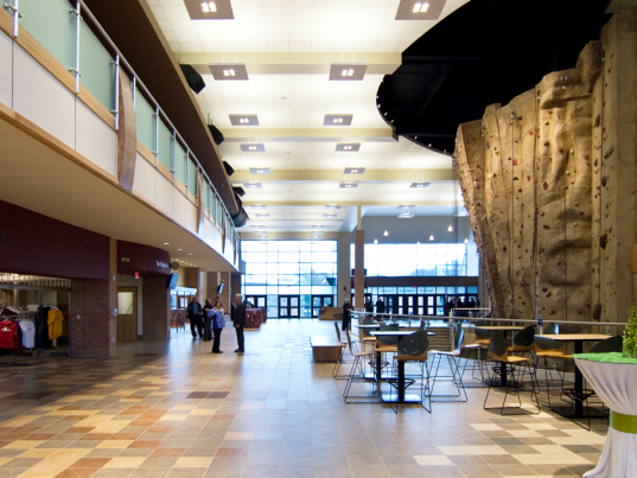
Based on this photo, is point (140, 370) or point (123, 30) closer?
point (123, 30)

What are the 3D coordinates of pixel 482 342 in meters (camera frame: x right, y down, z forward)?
(2.77, 1.75, 10.20)

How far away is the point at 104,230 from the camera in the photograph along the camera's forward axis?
1205 centimetres

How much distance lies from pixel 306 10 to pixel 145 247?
7.88m

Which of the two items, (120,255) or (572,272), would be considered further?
(120,255)

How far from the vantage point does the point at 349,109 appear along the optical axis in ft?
49.2

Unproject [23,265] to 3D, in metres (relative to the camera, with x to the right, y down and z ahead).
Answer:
(-4.47, 0.40, 9.02)

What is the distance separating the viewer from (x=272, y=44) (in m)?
11.4

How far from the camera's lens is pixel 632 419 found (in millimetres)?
3955

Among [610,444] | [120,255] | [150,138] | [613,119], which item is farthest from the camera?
[120,255]

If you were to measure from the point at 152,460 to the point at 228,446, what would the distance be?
0.70m

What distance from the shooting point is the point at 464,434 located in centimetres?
572

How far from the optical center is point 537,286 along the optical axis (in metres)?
11.9

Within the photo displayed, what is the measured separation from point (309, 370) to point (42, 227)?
16.6ft

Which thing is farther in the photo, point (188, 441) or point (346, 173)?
point (346, 173)

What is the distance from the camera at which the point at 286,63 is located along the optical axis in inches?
457

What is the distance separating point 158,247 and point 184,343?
9.65ft

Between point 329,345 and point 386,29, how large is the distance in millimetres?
6021

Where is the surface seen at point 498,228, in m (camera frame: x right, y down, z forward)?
(4.05, -0.24, 13.51)

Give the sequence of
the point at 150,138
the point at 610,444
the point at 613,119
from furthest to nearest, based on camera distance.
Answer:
the point at 613,119, the point at 150,138, the point at 610,444

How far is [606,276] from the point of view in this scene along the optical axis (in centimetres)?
1040

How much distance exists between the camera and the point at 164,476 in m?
4.38

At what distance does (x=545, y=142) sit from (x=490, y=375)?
4.88 meters
